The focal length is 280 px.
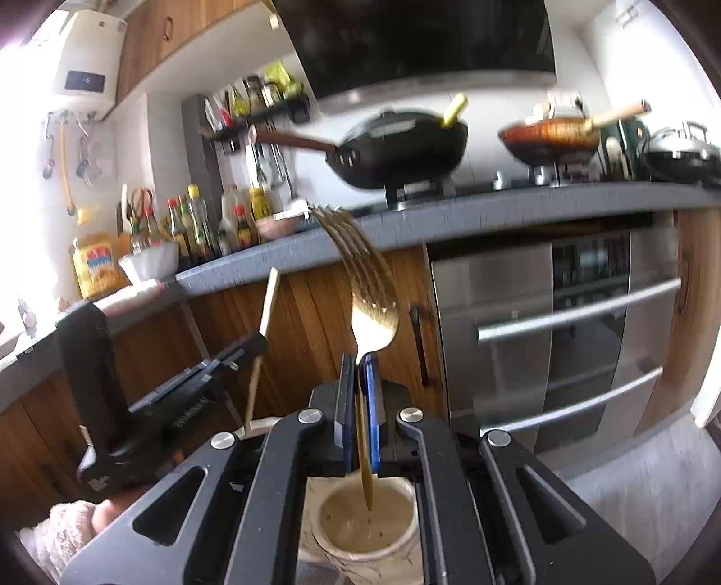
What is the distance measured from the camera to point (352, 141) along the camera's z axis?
1.628ft

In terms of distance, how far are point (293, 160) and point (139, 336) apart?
795mm

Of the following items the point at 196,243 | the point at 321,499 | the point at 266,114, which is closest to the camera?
the point at 321,499

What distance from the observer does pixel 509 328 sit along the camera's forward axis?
0.358 metres

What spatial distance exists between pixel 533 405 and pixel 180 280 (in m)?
0.724

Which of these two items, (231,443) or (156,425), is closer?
(231,443)

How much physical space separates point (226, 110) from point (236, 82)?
0.734 ft

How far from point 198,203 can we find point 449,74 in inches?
35.80

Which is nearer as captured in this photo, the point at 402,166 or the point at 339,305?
the point at 339,305

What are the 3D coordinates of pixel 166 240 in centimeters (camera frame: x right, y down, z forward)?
(-61.9, -17.8, 73.3)

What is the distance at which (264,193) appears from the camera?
0.930 m

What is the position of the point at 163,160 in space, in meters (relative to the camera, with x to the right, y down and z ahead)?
(-0.713, -0.496, 0.750)

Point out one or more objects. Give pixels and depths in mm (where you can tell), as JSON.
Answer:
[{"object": "gold fork", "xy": [373, 310]}, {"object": "chopstick", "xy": [270, 301]}, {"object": "steel oven", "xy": [563, 324], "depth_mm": 334}, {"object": "light cloth", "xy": [639, 485]}]

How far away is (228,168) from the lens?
0.954 m

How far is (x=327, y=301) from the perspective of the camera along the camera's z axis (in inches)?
17.23

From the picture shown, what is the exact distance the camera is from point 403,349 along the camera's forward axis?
17.31 inches

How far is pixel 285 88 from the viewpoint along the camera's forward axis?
0.730m

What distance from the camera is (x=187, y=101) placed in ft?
2.602
